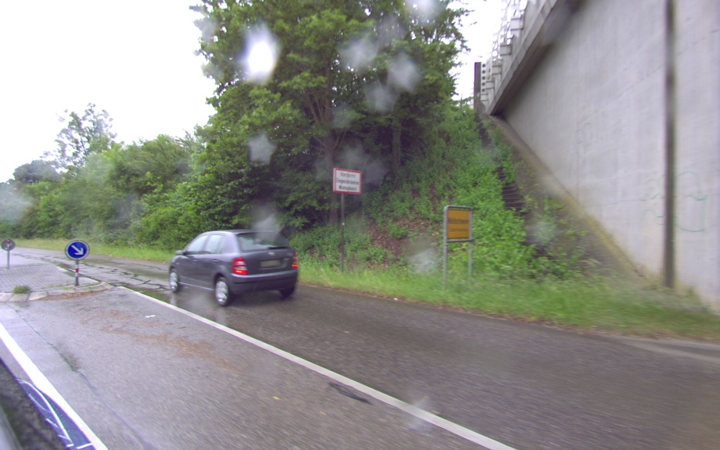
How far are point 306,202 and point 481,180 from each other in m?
6.74

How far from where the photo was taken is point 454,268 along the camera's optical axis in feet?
30.6

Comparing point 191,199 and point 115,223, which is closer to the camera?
point 191,199

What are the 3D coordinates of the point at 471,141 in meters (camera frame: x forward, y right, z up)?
(19.42, 5.66, 4.11)

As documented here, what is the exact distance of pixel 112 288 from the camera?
10.0 metres

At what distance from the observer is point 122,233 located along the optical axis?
2451cm

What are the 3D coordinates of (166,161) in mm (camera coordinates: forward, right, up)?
(24010, -12258, 3940)

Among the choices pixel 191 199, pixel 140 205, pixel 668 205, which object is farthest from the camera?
pixel 140 205

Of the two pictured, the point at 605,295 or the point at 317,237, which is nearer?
the point at 605,295

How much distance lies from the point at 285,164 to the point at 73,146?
31.3 meters

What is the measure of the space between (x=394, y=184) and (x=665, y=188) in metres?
11.3

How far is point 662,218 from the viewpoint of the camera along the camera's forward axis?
7204mm

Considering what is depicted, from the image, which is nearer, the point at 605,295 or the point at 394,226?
the point at 605,295

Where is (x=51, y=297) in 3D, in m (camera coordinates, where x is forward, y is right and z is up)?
(8.59, -7.01, -1.61)

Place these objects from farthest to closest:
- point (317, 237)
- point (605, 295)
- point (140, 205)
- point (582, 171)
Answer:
point (140, 205) > point (317, 237) > point (582, 171) > point (605, 295)

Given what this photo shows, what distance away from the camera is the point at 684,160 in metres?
6.43

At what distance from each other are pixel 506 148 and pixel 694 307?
1048 centimetres

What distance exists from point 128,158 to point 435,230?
23870 millimetres

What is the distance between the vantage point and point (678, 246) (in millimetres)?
6621

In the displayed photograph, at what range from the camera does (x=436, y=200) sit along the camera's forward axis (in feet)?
45.5

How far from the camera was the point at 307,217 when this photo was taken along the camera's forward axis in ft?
52.7

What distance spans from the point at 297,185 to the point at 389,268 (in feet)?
25.6

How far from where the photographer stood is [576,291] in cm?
663
